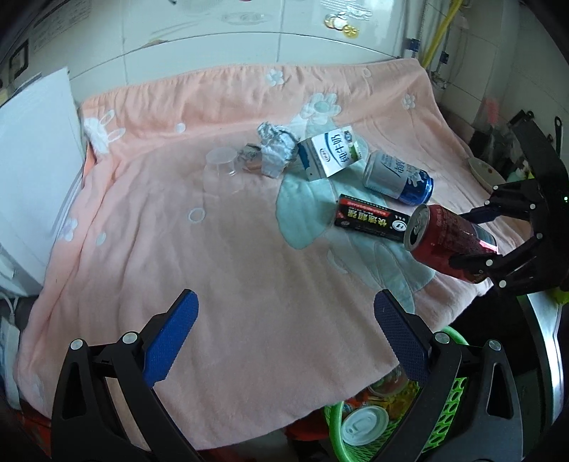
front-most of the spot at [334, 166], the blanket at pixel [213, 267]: blanket at pixel [213, 267]
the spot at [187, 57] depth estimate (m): 0.298
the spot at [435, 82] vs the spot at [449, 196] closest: spot at [449, 196]
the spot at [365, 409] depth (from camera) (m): 0.277
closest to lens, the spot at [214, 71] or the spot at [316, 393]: spot at [316, 393]
